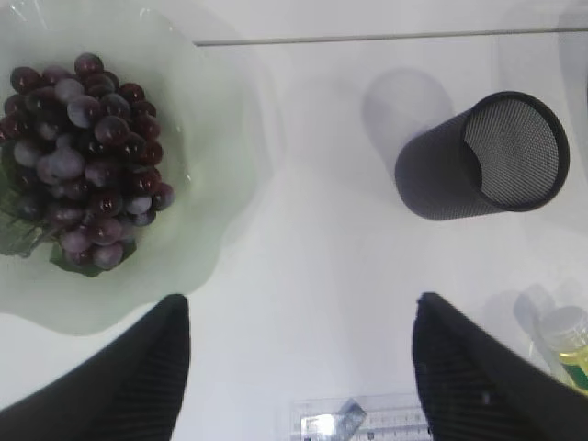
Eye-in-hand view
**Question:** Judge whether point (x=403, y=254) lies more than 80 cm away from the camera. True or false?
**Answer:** False.

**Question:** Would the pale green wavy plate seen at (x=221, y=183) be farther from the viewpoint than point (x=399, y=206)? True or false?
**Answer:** False.

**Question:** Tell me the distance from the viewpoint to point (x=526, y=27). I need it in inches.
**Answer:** 17.2 in.

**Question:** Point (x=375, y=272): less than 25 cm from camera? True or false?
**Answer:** False.

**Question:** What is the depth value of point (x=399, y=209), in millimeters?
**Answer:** 389 mm.

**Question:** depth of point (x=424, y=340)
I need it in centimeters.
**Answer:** 11.0 cm.

